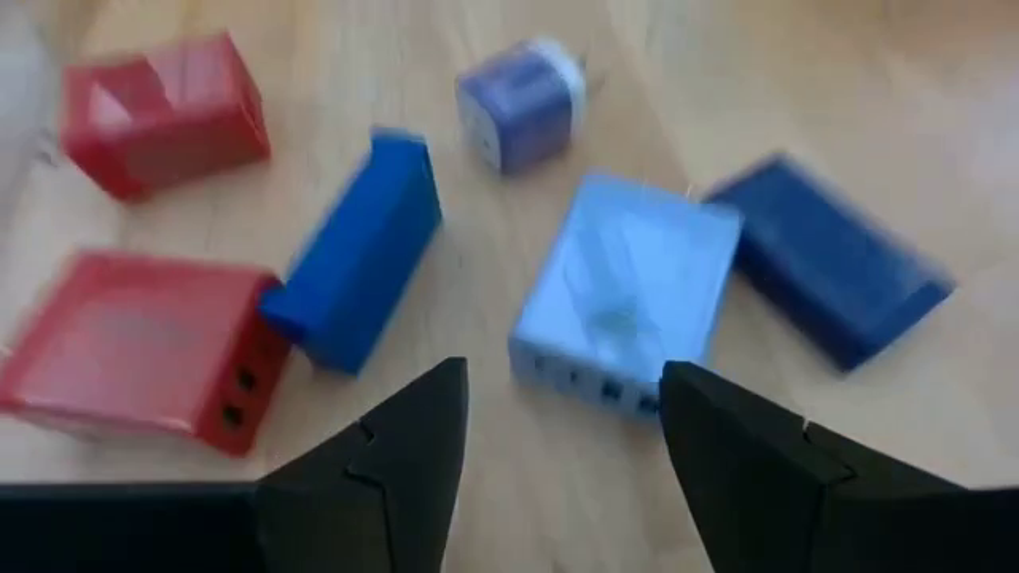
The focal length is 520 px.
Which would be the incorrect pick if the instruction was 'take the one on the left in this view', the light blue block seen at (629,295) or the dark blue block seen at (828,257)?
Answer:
The dark blue block.
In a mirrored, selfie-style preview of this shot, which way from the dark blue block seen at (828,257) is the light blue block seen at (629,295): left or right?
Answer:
Right.
